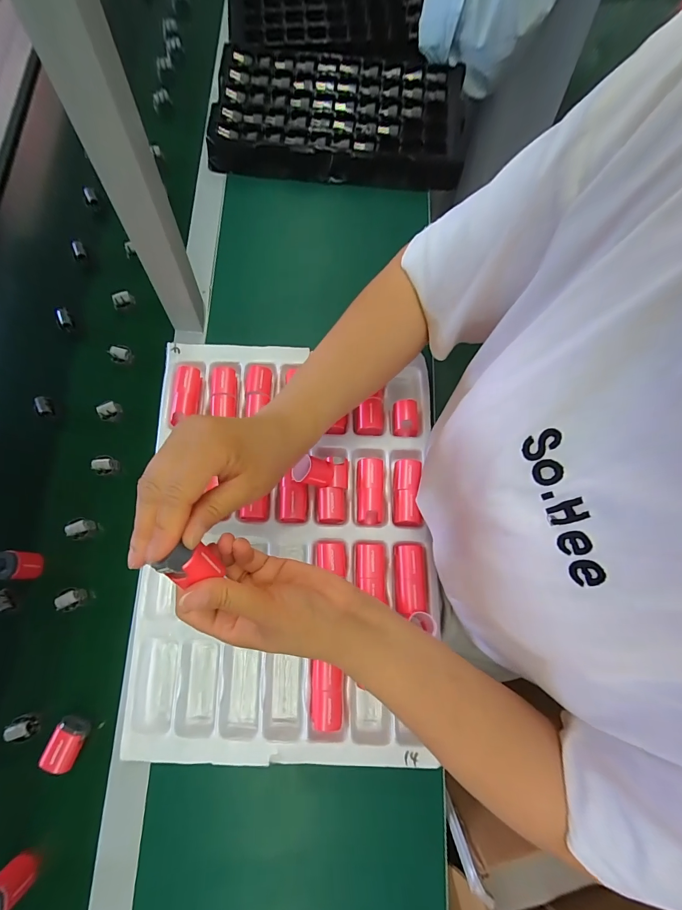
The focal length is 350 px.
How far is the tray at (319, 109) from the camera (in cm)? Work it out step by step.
Opposite edges: (211, 108), (464, 130)
True size ~ 37.7 cm
Size in the image = sqrt((464 - 211)**2 + (130 - 108)**2) = 254 px
Distance from the camera = focal length * true size / size in the image = 350 * 37.7 / 254 = 51.9 cm
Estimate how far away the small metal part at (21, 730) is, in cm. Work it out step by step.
Opposite edges: (2, 739), (40, 720)
True size ~ 4.3 cm
Size in the image = sqrt((40 - 2)**2 + (739 - 720)**2) = 42 px
Distance from the camera = focal length * true size / size in the image = 350 * 4.3 / 42 = 35.8 cm
